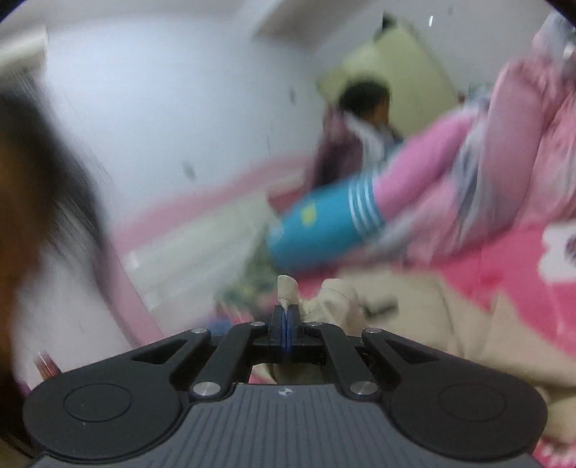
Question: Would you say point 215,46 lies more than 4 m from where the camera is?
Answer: No

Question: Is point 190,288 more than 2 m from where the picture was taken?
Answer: No

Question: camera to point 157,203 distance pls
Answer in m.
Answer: 1.113 m

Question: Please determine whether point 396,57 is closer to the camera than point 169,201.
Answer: No

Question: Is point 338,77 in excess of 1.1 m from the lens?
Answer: Yes

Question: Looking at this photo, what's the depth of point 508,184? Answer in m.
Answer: 0.392 m

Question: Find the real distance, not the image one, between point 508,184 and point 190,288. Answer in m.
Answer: 1.100 m

